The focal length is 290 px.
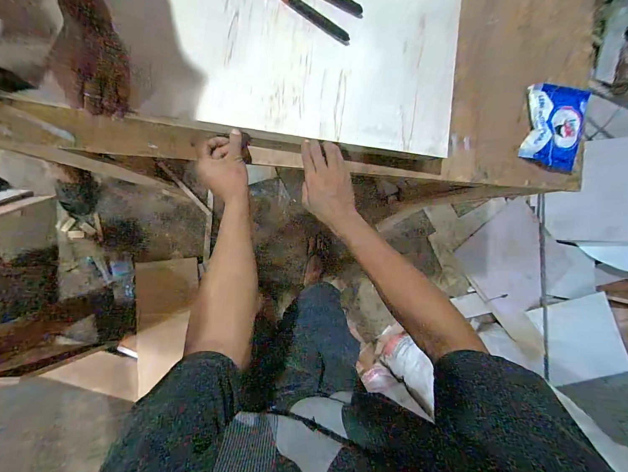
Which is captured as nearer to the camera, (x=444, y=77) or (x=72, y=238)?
(x=444, y=77)

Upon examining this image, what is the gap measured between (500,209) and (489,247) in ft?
0.720

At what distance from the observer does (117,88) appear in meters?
0.447

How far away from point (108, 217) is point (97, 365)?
616 millimetres

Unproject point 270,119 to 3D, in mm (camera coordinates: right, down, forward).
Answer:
(-74, -199, 485)

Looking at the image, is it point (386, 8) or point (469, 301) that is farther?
point (469, 301)

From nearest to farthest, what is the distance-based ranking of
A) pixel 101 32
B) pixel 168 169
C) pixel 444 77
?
pixel 101 32 → pixel 444 77 → pixel 168 169

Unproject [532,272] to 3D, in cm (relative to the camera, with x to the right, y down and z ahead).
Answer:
(115.9, 19.1, 153.9)

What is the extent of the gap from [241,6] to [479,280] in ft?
5.818

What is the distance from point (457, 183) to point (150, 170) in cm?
117.9

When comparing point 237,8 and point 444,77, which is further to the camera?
point 444,77

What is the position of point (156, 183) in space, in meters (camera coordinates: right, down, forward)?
(-0.683, -0.231, 1.240)

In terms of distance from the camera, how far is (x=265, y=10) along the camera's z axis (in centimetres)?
47.8

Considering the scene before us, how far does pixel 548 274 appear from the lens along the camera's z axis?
151.2 centimetres

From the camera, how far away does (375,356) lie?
148.3 centimetres

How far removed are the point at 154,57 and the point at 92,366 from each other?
1.273 m

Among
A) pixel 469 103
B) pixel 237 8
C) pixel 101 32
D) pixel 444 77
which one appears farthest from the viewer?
pixel 469 103

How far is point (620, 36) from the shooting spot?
4.932 ft

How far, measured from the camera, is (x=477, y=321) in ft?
4.917

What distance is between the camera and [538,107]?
0.603m

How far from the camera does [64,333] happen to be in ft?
3.675

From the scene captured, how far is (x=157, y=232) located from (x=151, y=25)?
101.4cm

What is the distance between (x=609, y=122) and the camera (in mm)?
1547
